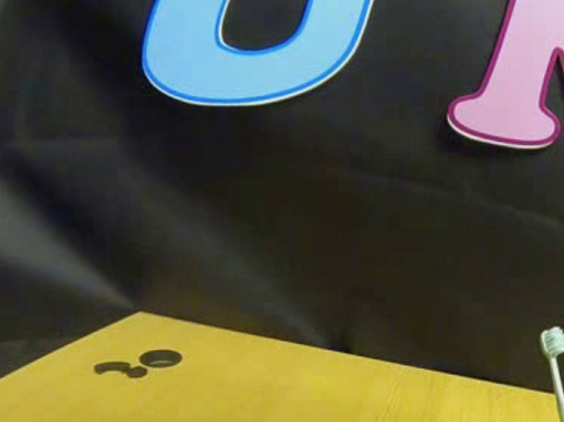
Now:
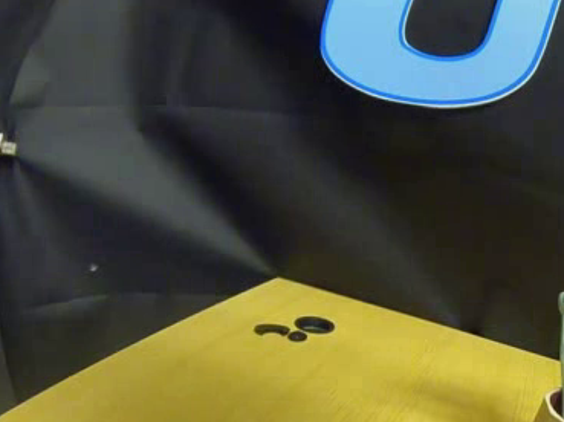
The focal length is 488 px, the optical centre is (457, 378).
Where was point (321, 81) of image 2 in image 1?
[148, 97]
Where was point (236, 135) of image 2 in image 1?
[78, 165]
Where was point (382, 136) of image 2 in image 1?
[210, 146]
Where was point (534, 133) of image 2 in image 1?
[370, 119]
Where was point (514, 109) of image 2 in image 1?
[342, 95]
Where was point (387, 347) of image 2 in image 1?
[231, 374]
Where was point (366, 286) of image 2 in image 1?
[223, 312]
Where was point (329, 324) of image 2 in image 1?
[178, 356]
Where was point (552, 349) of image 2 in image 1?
[426, 358]
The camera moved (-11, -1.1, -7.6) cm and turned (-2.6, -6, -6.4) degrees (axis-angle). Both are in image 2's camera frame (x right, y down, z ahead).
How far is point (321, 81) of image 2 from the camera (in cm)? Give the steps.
Match in image 1: (148, 97)
Lens distortion: too large to triangulate
Depth: about 51.0 cm
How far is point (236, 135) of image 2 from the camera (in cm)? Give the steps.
Match in image 1: (78, 165)
Lens distortion: too large to triangulate
Depth: about 55.8 cm
